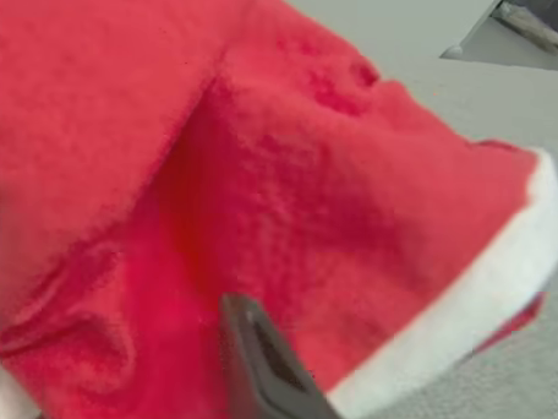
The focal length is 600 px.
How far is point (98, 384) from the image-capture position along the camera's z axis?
0.10 m

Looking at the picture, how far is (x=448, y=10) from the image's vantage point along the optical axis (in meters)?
1.06

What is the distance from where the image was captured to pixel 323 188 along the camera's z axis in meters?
0.11

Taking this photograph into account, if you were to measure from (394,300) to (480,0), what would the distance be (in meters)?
1.08

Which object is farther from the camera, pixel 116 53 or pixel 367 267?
pixel 367 267

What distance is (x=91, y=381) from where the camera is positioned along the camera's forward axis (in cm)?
9.7

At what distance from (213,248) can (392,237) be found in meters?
0.03

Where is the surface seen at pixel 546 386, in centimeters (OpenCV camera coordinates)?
(10.1, 7.1, 27.2)

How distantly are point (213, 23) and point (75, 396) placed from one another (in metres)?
0.07

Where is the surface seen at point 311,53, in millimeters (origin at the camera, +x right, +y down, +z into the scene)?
(5, -29, 124)

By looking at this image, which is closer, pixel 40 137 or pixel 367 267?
pixel 40 137

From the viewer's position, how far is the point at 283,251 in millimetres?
110

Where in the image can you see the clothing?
[92,129]

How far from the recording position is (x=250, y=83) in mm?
111

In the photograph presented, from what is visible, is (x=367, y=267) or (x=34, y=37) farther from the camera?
(x=367, y=267)

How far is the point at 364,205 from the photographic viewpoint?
4.38 inches

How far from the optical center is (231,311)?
0.10 m

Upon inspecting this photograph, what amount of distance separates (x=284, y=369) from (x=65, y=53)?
0.186 feet
